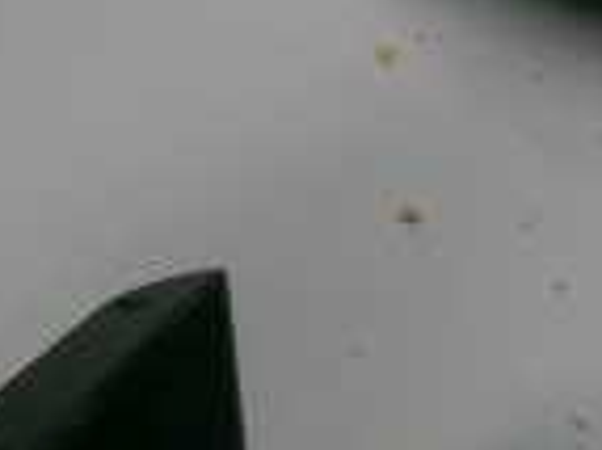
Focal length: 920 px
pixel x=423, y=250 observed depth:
7 inches
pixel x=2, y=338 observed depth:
7 inches
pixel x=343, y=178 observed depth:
7 inches
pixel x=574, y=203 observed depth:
7 inches
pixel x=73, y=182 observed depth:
7 inches
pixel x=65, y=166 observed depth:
8 inches
